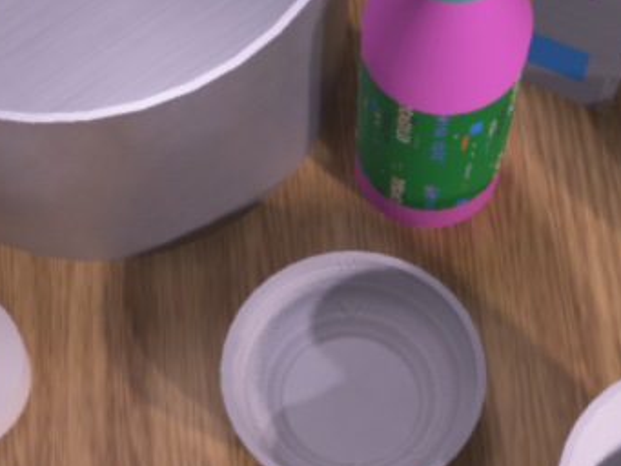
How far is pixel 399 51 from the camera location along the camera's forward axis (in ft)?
1.73

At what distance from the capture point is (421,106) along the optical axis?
1.778ft

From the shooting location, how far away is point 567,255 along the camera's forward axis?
61.9 centimetres

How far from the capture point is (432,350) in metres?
0.59

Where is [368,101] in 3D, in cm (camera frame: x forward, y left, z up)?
(56.6, -2.0, 4.6)

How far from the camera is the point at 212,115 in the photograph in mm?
540

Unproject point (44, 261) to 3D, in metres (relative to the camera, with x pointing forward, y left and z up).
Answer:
(0.618, 0.102, -0.011)

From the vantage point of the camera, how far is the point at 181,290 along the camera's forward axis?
613mm

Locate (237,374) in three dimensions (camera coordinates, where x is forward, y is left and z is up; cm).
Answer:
(57.3, 2.6, -5.0)

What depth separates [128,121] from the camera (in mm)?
520

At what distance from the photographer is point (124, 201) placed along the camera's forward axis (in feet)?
1.88

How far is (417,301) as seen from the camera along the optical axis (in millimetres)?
587
